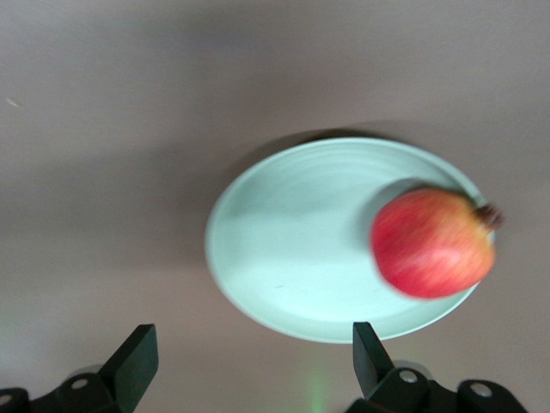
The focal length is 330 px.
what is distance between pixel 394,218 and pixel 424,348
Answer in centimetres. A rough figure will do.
~25 cm

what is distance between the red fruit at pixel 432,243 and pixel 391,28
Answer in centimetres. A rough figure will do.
~13 cm

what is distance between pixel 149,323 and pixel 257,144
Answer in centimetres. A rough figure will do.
~28 cm

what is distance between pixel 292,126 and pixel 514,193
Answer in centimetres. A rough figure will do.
~18 cm

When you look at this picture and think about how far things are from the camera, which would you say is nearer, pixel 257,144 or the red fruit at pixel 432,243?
the red fruit at pixel 432,243

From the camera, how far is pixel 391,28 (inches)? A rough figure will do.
~8 in

